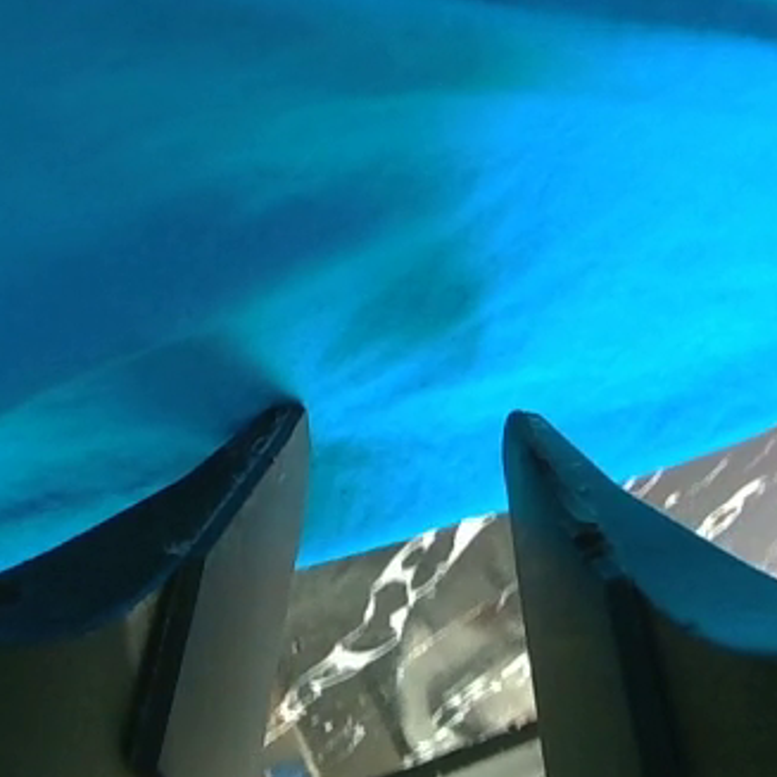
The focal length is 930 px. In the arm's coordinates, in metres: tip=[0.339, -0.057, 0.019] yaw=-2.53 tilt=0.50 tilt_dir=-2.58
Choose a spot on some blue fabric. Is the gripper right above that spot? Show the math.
Blue fabric: pixel (666, 91)
Where the gripper would land: (375, 390)
Gap right in the image: about 0.048 m
Gap up in the image: about 0.043 m
Image right, in the arm's axes = (cos(yaw), sin(yaw)) = (cos(-2.53), sin(-2.53)) = (-0.819, -0.574)
Image up, in the arm's axes = (-sin(yaw), cos(yaw)) = (0.574, -0.819)
Move = gap right * image right + gap up * image up = 0.048 * (-0.819, -0.574) + 0.043 * (0.574, -0.819) = (-0.015, -0.063) m
New position = tip + move = (0.339, -0.057) + (-0.015, -0.063) = (0.324, -0.120) m
Length of the move = sqrt((-0.015)^2 + (-0.063)^2) = 0.065 m
Lined up (within 0.02 m)? 0.065 >= 0.02, so no
